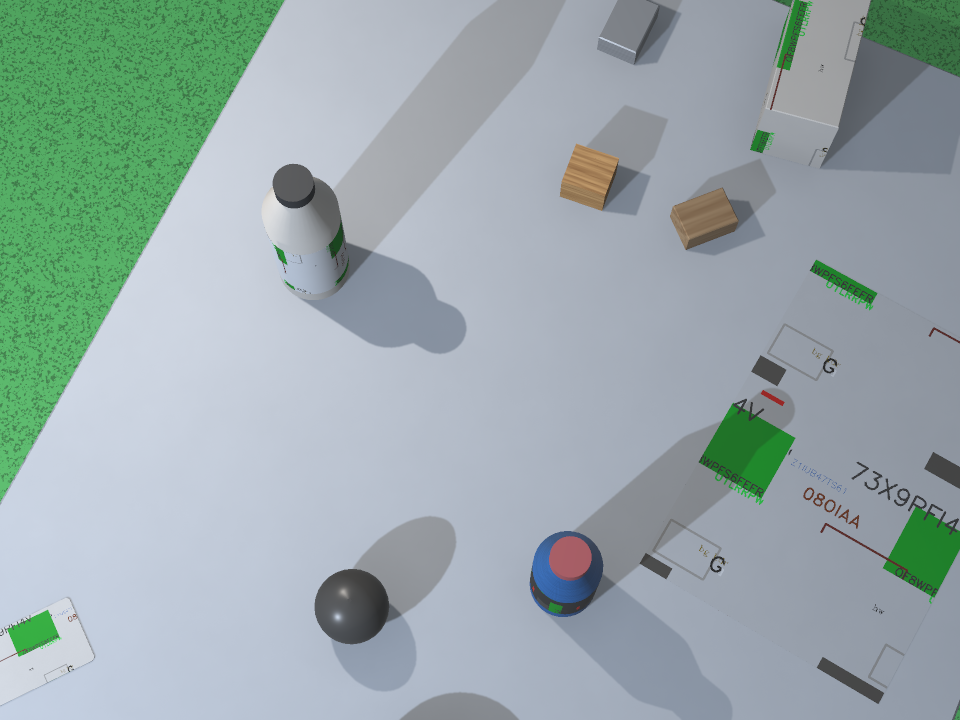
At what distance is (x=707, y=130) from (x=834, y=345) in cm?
21.4

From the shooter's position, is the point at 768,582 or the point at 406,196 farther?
the point at 406,196

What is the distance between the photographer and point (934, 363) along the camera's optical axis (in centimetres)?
138.6

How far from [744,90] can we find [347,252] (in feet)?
1.22

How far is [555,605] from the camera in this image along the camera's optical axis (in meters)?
1.28

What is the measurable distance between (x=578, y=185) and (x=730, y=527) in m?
0.30

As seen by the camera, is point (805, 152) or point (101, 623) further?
point (805, 152)

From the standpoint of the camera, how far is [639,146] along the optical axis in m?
1.44

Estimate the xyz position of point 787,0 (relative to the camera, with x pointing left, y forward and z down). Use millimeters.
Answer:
(-397, 2200, -464)

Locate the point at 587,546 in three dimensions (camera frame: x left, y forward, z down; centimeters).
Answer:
(-7.7, 122.6, 13.4)

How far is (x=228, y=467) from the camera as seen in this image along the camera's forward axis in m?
1.36

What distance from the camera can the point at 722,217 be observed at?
139.7 cm

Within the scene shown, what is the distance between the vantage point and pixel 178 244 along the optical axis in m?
1.42

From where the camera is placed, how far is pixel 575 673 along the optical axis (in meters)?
1.31

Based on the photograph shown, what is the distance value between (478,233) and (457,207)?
2.9 centimetres

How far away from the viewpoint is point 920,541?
1342mm

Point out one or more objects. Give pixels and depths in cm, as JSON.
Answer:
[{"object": "block", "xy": [628, 29], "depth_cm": 144.9}]
